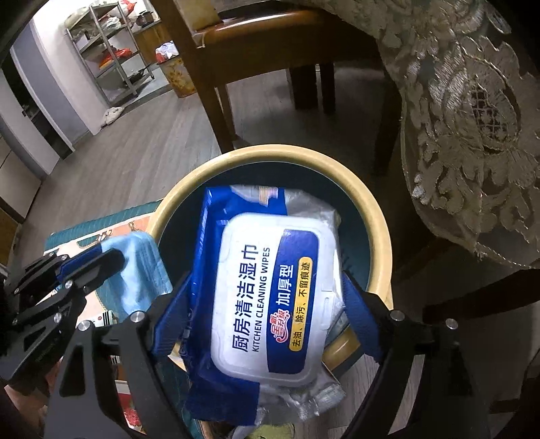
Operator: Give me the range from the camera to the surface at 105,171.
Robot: 84.4 centimetres
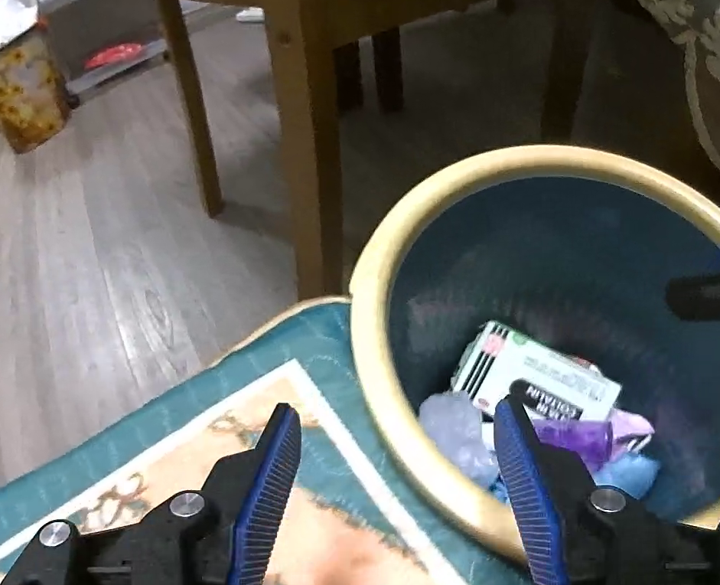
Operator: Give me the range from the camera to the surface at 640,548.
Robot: 5.8 centimetres
